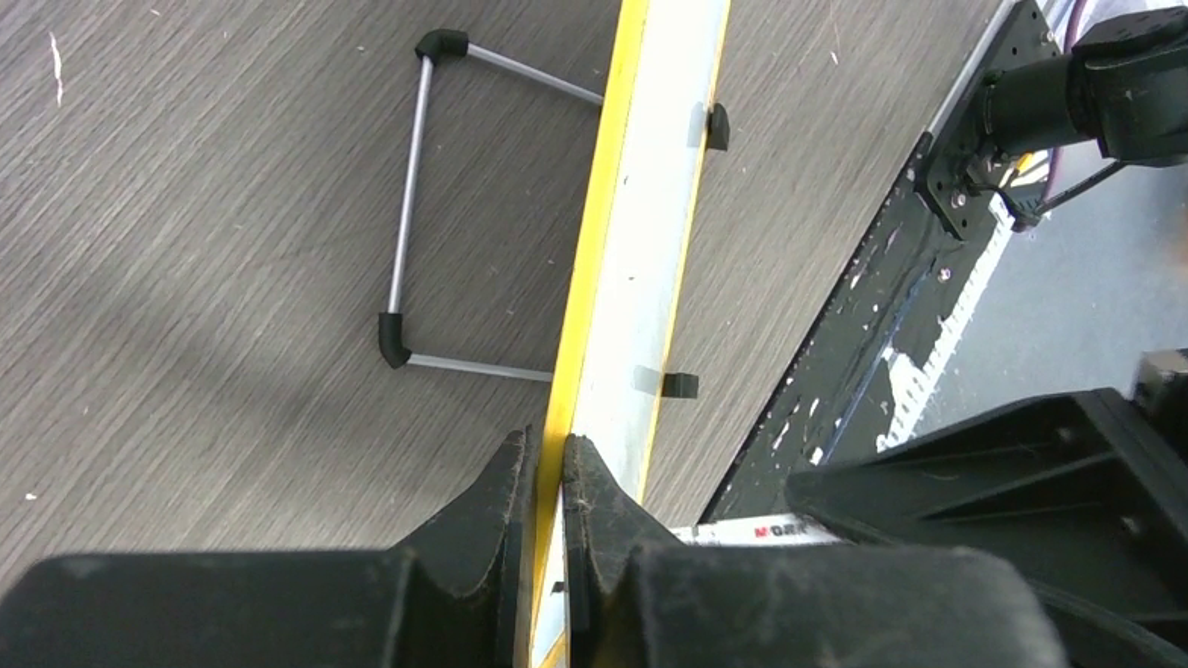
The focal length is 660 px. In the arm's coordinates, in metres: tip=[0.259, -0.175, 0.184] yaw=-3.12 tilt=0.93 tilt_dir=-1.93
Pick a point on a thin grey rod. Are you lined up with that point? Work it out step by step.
Thin grey rod: pixel (482, 53)
Spot straight below the gripper: (384, 395)
Gap right in the image ≈ 0.047 m
Gap up in the image ≈ 0.163 m
Image right, in the arm's axes = (cos(yaw), sin(yaw)) = (cos(-3.12), sin(-3.12)) = (-1.000, -0.022)
Image up, in the arm's axes = (-sin(yaw), cos(yaw)) = (0.022, -1.000)
Move = gap right * image right + gap up * image up = 0.047 * (-1.000, -0.022) + 0.163 * (0.022, -1.000) = (-0.043, -0.164) m
Target = tip + move = (0.259, -0.175) + (-0.043, -0.164) = (0.216, -0.339) m
Length of the move = sqrt((-0.043)^2 + (-0.164)^2) = 0.170 m
Lined up (within 0.02 m)? 0.170 >= 0.02, so no
